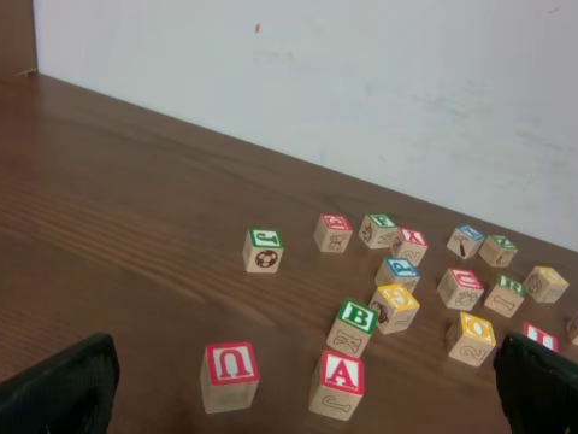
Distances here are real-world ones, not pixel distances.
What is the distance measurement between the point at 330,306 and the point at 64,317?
0.21 metres

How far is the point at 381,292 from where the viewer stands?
1.136 feet

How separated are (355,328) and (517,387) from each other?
226mm

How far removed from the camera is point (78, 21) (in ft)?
2.01

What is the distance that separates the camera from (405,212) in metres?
0.56

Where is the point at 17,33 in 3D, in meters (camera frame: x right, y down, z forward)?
(-0.413, -0.280, 0.606)

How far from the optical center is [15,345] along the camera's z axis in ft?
0.84

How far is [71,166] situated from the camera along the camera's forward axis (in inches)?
17.72

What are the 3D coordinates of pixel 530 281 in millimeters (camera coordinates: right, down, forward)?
(292, 78, 460)

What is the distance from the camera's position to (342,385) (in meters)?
0.26

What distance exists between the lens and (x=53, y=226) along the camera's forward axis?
0.36 m

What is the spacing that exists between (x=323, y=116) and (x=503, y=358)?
0.54m

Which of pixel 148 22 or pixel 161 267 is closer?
pixel 161 267

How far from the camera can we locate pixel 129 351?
0.898 ft

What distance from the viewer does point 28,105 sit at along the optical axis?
1.810 ft

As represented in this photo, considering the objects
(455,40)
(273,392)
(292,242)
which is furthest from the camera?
(455,40)

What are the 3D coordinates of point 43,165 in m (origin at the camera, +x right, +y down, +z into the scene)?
(-0.270, -0.056, 0.439)

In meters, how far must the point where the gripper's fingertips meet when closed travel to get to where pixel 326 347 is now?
0.24

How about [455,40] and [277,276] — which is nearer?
[277,276]

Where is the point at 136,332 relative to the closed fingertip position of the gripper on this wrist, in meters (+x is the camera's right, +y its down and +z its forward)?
(-0.113, 0.050, 0.193)

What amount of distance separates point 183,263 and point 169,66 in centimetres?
38.3

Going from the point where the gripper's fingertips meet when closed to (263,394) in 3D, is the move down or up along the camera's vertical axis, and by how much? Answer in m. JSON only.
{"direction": "down", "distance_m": 0.089}

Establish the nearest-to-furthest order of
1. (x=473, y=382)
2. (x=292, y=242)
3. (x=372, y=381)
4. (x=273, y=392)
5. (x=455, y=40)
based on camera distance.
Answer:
(x=273, y=392)
(x=372, y=381)
(x=473, y=382)
(x=292, y=242)
(x=455, y=40)

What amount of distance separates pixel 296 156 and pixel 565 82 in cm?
38.5

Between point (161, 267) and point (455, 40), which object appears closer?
point (161, 267)

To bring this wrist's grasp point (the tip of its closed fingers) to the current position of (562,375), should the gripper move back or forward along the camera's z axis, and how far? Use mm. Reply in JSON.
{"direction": "back", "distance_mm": 26}

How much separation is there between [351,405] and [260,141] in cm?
45.9
